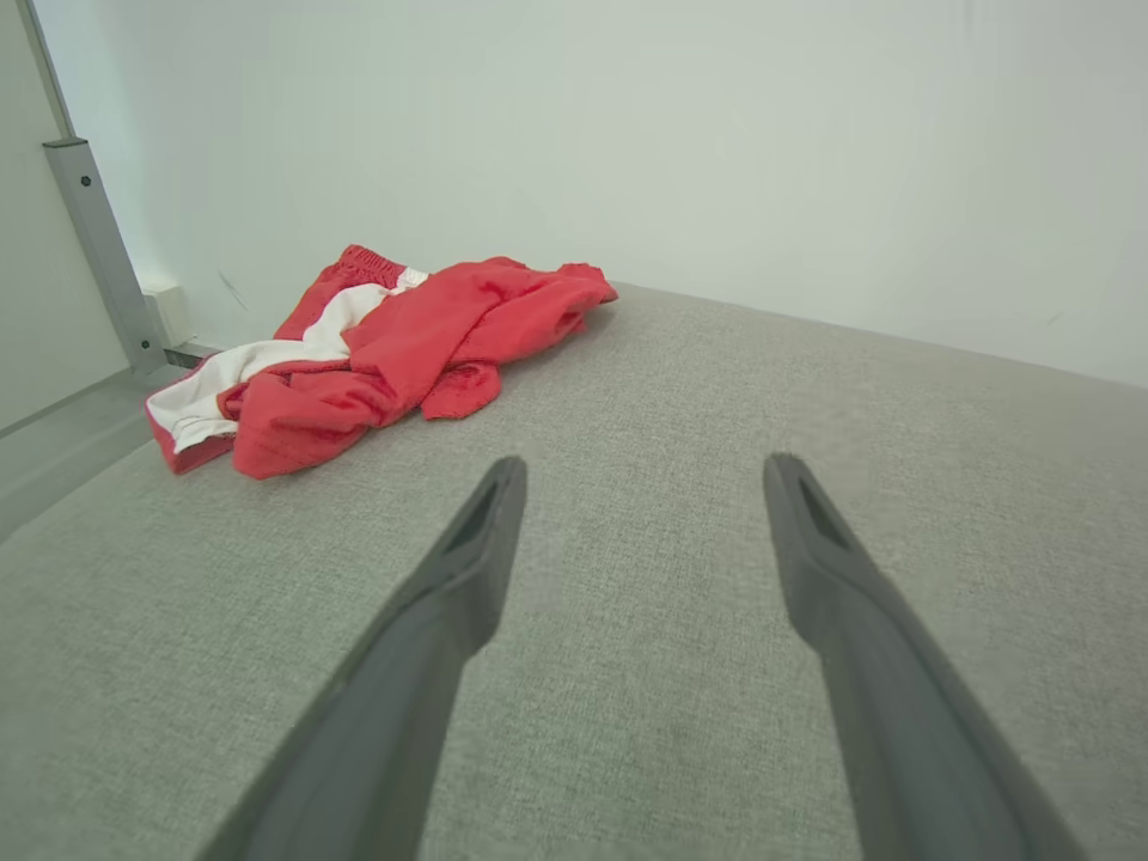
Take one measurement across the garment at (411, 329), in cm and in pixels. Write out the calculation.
Physical size ≈ 28.6 cm
Edge pixels: (148, 414), (599, 270)
Size in the image = √((599 - 148)² + (414 - 270)²) = 473 px
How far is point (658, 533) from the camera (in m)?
0.244
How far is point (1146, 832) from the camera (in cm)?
16.8
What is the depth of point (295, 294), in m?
0.778
